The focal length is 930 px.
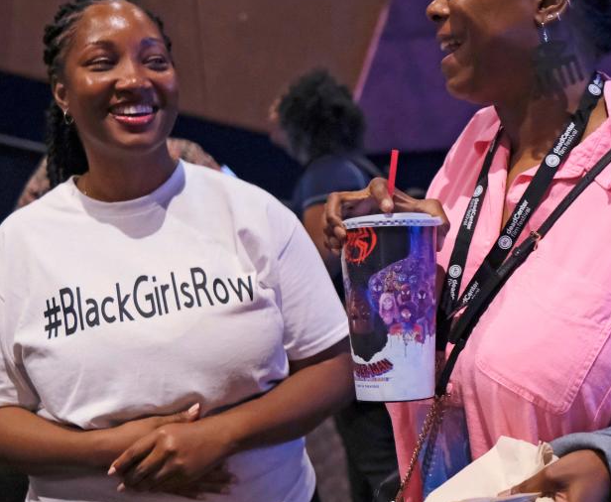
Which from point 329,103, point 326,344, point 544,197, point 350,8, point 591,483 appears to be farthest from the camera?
point 350,8

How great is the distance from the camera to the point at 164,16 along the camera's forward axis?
4.72 metres

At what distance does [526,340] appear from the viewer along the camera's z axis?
1.10m

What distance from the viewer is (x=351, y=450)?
9.80ft

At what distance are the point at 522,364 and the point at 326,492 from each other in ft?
8.75

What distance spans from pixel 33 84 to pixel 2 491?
8.04 ft

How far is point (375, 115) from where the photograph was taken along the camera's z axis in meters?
4.72

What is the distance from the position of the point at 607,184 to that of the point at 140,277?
0.73 metres

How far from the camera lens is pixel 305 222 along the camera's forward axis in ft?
9.20

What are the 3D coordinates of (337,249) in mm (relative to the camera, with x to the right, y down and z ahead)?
(44, -2, 1256)

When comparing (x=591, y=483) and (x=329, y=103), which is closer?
(x=591, y=483)

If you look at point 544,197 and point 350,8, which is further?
point 350,8

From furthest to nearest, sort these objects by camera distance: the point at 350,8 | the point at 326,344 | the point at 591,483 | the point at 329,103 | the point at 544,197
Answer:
the point at 350,8 → the point at 329,103 → the point at 326,344 → the point at 544,197 → the point at 591,483

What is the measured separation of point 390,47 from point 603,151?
360 centimetres

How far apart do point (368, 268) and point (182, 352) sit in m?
0.40

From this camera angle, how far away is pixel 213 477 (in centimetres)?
146

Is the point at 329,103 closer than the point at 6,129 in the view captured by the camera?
Yes

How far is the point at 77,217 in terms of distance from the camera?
1566 millimetres

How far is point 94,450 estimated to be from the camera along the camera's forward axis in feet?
4.67

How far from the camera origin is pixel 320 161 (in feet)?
10.1

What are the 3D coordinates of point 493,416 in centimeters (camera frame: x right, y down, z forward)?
(23, 20, 114)

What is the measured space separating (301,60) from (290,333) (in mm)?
3350

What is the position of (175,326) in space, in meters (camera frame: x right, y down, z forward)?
(-0.20, 0.12, 1.44)
